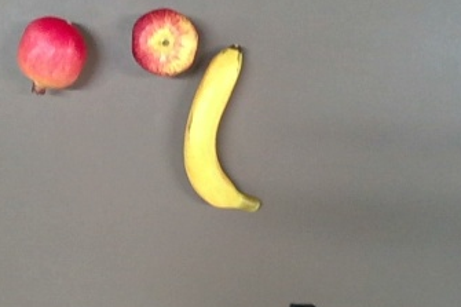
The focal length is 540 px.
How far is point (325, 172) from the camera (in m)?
0.626
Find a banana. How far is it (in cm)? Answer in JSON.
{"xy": [207, 175], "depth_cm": 60.3}
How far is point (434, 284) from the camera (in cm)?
62.7
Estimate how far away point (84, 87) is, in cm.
64.1
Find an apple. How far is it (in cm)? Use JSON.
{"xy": [164, 33], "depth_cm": 55.9}
